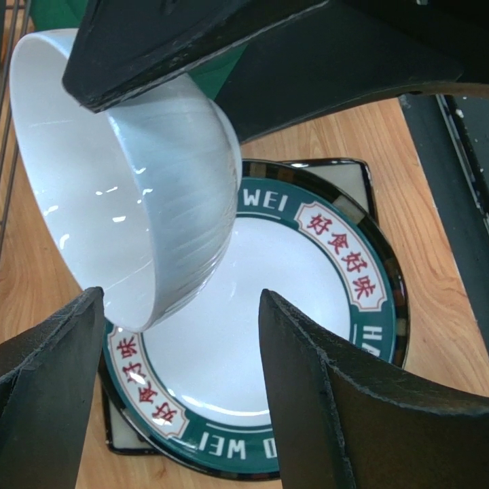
- the plate @ (340,257) side-to-side offset: right: 11cm
